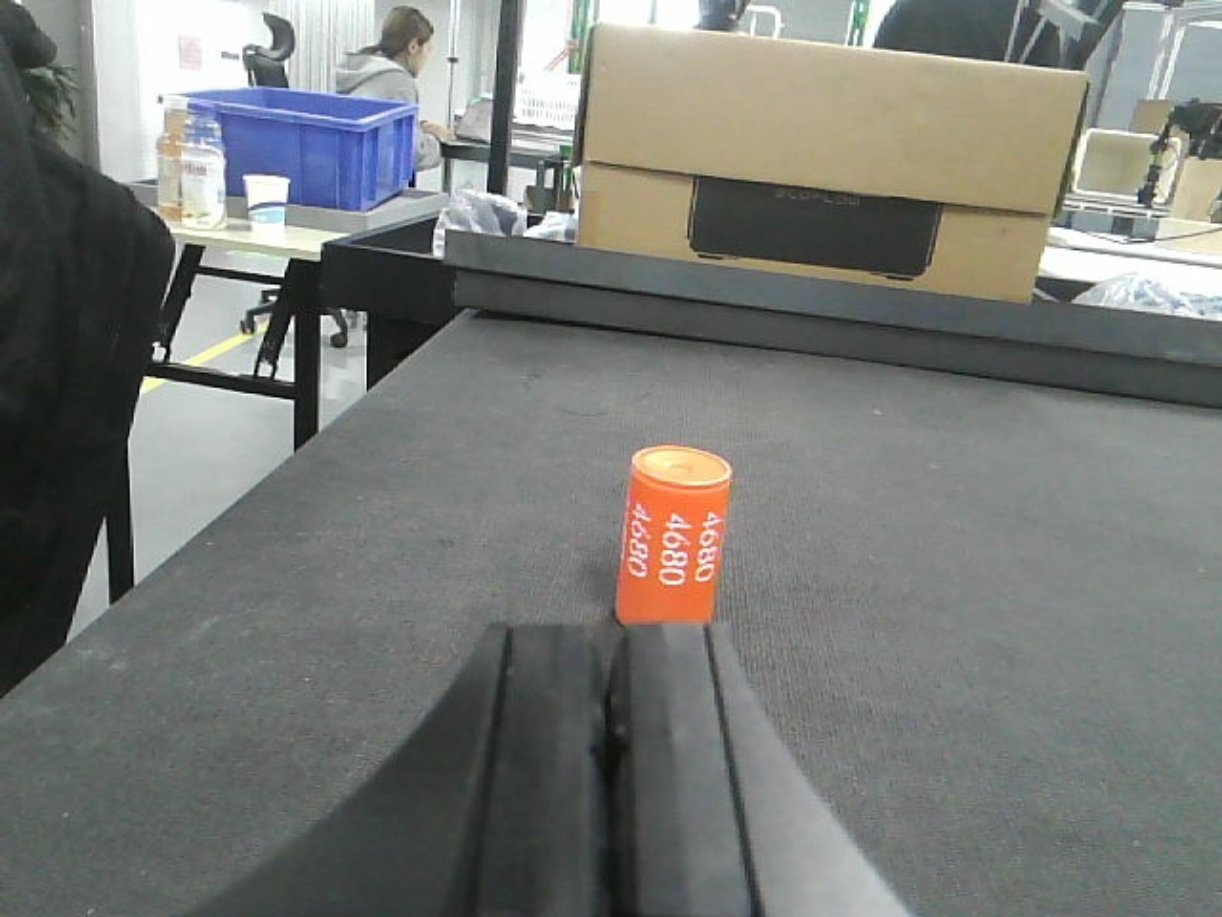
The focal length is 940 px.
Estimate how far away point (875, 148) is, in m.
0.901
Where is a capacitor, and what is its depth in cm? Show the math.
Pixel: (671, 537)
Edges: (624, 531), (723, 542)
Size in the image = √((723 - 624)² + (542 - 531)²) = 100 px
Physical size ≈ 4.4 cm
Distance = focal length · physical size / size in the image = 940 · 4.4 / 100 = 41.4 cm
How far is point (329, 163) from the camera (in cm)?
154.6
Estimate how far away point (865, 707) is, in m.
0.396
